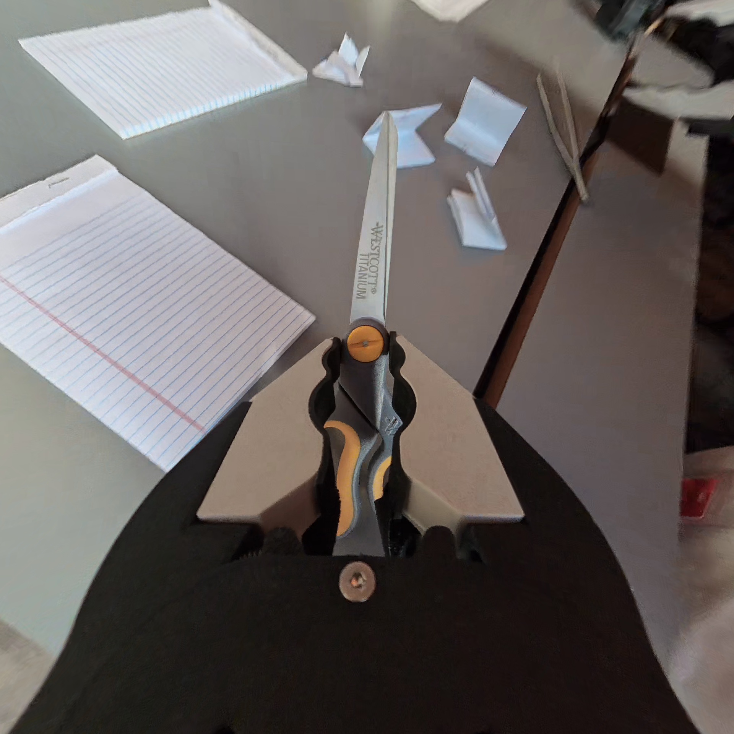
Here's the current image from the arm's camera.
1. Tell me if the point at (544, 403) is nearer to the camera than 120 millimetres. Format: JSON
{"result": false}
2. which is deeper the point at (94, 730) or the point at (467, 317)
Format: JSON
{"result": "point at (467, 317)"}
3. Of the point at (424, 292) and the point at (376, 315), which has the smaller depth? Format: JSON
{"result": "point at (376, 315)"}
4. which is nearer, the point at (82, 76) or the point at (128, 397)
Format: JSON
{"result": "point at (128, 397)"}
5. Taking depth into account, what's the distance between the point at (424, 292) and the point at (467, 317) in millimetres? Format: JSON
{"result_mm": 41}
